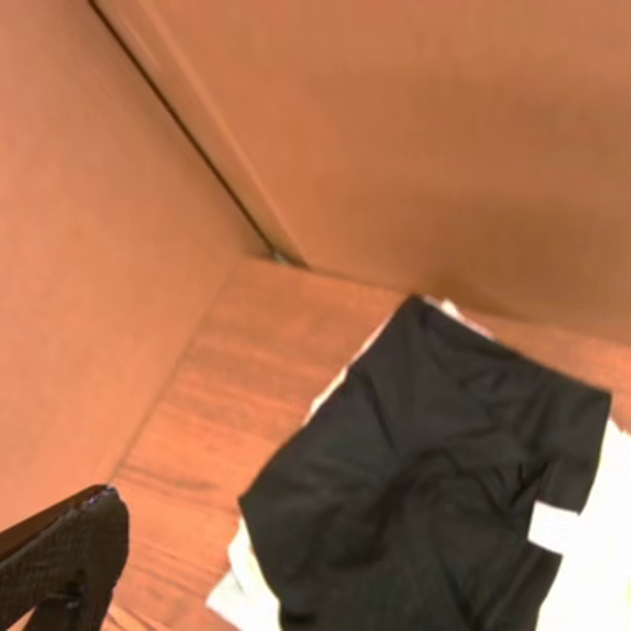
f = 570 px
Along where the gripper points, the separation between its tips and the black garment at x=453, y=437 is 274 millimeters.
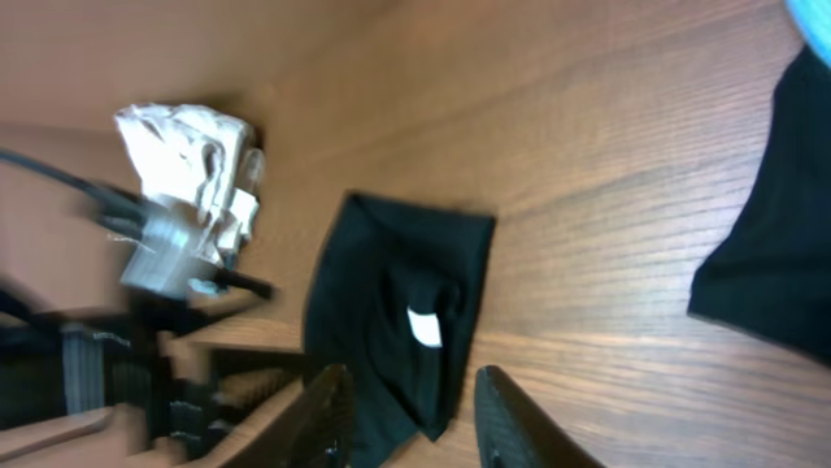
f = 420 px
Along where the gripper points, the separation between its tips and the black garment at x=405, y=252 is 296 millimeters.
